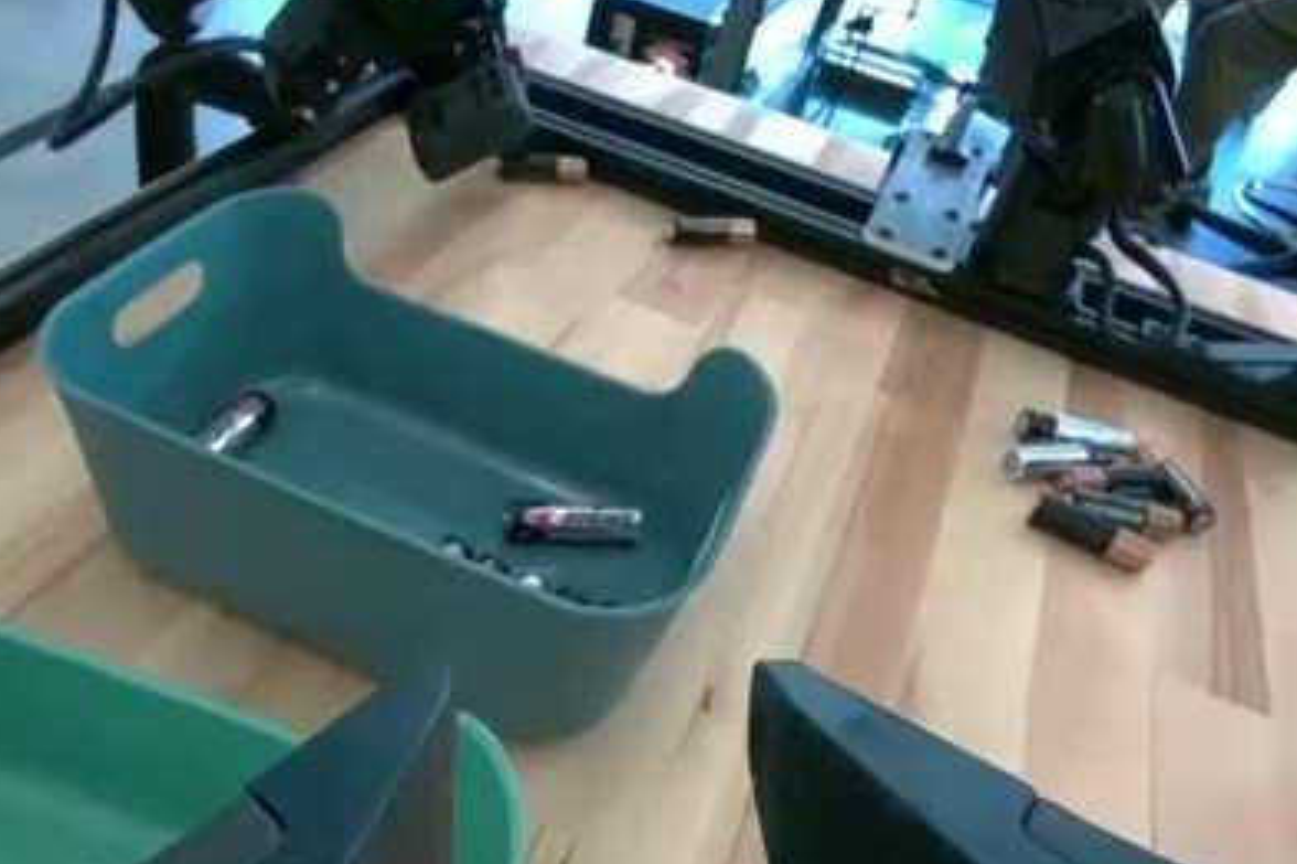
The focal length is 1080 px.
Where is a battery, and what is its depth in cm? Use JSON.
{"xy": [544, 521], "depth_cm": 38.1}
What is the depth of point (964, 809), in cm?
7.2
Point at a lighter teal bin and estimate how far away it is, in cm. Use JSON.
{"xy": [441, 422], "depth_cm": 41.6}
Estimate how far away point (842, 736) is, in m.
0.086
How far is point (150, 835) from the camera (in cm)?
27.7
